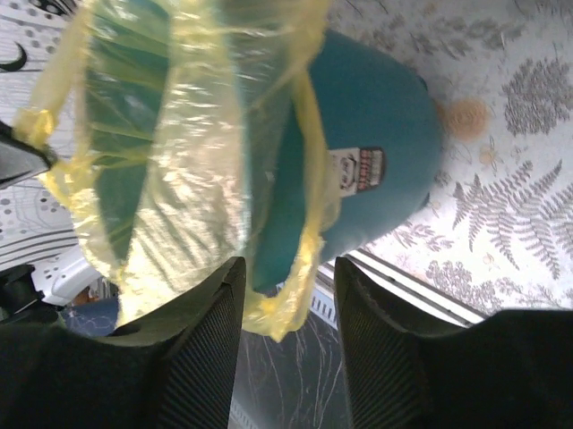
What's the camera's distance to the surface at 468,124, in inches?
13.2
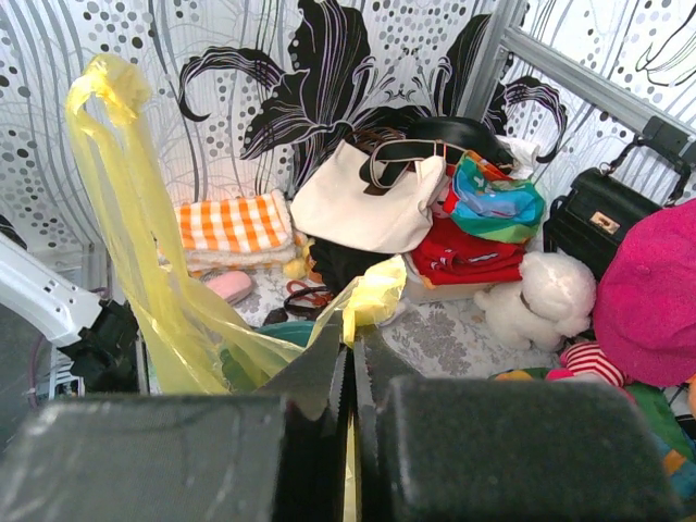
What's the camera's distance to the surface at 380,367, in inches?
3.6
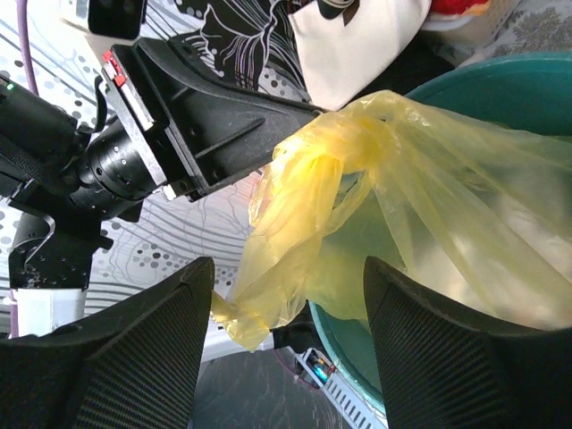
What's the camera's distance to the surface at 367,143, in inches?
7.3
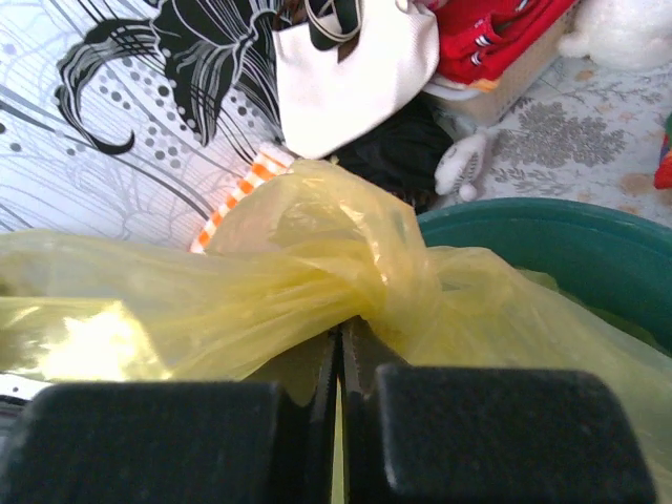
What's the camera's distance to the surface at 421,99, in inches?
22.3
